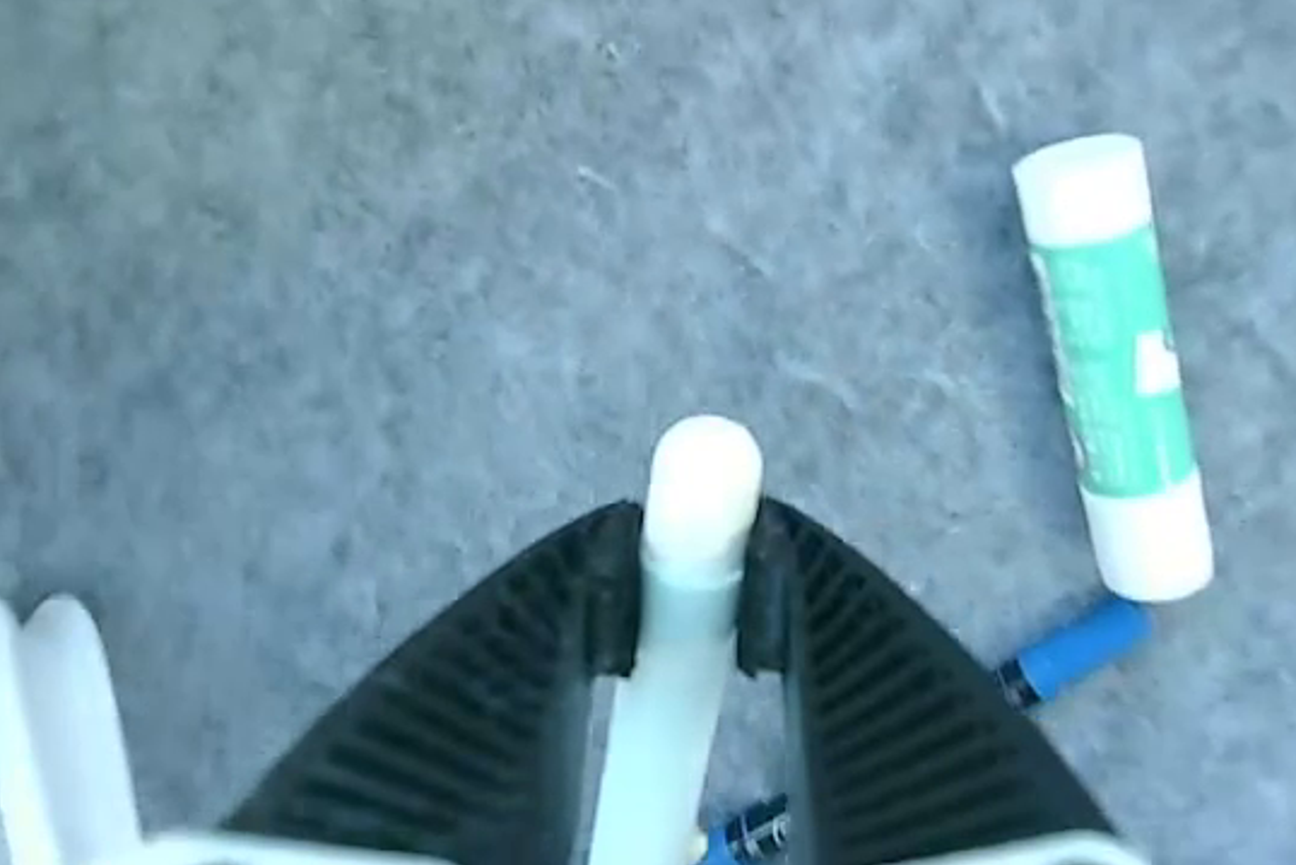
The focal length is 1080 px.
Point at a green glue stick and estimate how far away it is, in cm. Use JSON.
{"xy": [1082, 191], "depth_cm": 16.8}
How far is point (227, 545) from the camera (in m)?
0.23
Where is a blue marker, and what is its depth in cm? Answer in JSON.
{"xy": [1116, 625], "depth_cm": 20.9}
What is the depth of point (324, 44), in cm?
18.8
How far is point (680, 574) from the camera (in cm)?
12.0
